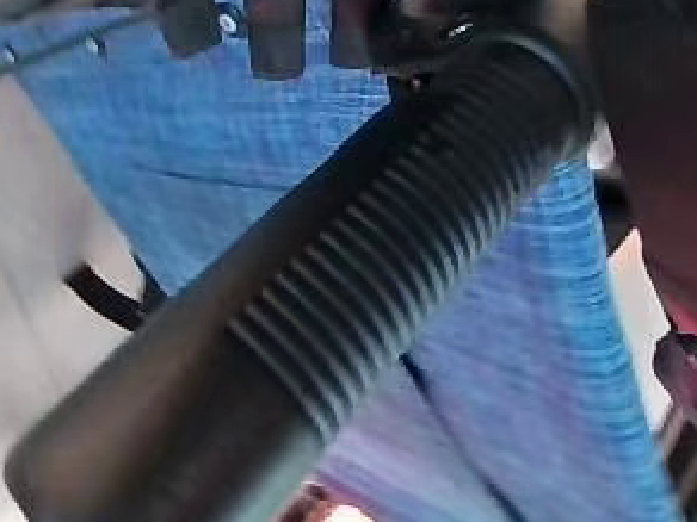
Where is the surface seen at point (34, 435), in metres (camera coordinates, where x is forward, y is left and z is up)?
(0.069, 0.029, -0.016)

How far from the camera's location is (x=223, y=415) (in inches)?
2.71

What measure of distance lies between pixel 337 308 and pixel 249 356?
0.035 feet

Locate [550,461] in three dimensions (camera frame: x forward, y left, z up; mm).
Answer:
(304, -80, -78)

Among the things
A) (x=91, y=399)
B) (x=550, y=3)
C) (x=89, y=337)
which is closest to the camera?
(x=91, y=399)

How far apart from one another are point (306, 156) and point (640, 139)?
203 mm

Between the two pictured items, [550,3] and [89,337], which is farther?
[89,337]

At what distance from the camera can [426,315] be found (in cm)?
8.5

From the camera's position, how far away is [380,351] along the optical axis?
80 mm

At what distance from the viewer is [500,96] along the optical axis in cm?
9.4

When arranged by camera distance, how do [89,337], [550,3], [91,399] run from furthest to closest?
[89,337]
[550,3]
[91,399]

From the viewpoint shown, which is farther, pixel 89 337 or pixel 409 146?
pixel 89 337

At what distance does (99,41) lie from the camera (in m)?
0.30

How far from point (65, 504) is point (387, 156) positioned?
49 mm

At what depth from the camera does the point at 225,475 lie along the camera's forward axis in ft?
0.22

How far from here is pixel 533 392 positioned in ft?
0.90

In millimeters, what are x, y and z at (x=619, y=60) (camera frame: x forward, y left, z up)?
(73, -28, 21)

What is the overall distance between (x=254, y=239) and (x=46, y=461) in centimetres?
2.9

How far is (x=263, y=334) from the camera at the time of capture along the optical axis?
7.3 centimetres

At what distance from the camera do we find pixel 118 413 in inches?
2.65
